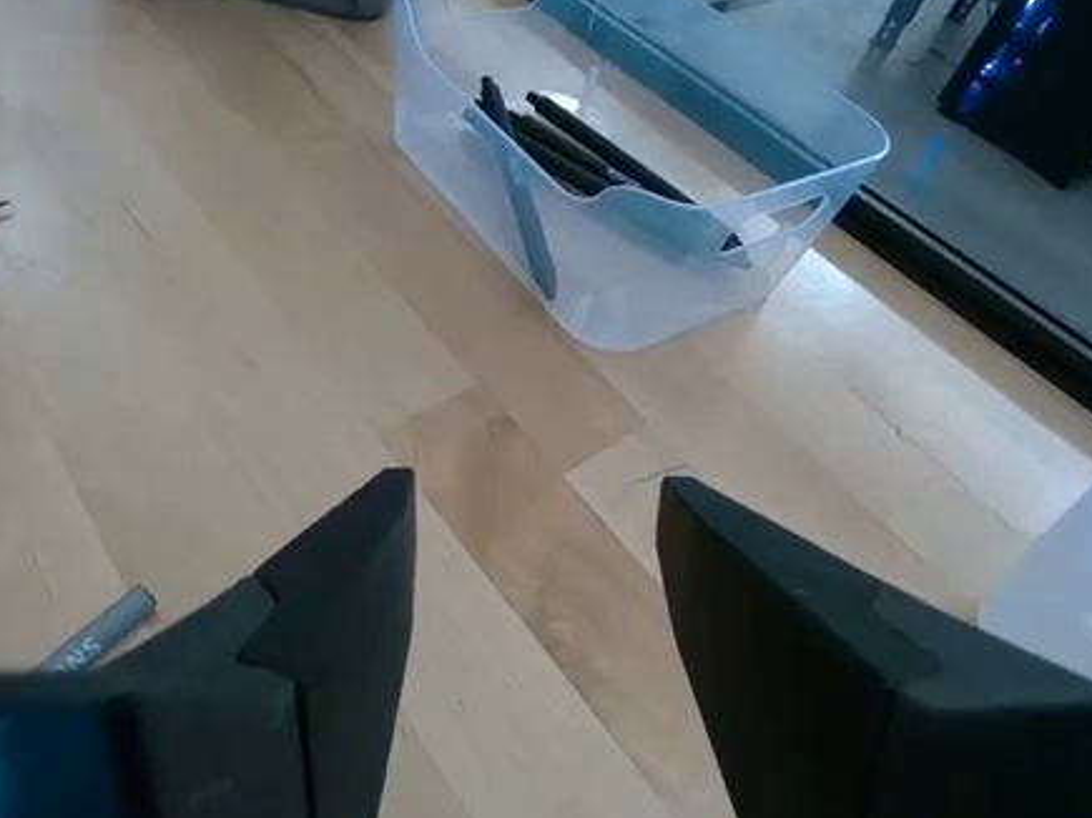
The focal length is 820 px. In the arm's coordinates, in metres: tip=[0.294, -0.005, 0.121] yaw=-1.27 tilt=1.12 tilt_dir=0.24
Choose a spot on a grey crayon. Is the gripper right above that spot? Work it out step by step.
Grey crayon: pixel (129, 610)
Going straight down, the gripper lands at: (426, 813)
Offset right in the image ≈ -0.086 m
Offset up in the image ≈ 0.047 m
Image right, in the arm's axes = (cos(yaw), sin(yaw)) = (cos(-1.27), sin(-1.27)) = (0.296, -0.955)
Image up, in the arm's axes = (-sin(yaw), cos(yaw)) = (0.955, 0.296)
Move = offset right × image right + offset up × image up = -0.086 × (0.296, -0.955) + 0.047 × (0.955, 0.296) = (0.019, 0.096) m
Target = tip + move = (0.294, -0.005) + (0.019, 0.096) = (0.313, 0.091) m
Length of the move = √(0.019² + 0.096²) = 0.098 m
Lined up (within 0.02 m)? 0.098 ≥ 0.02, so no
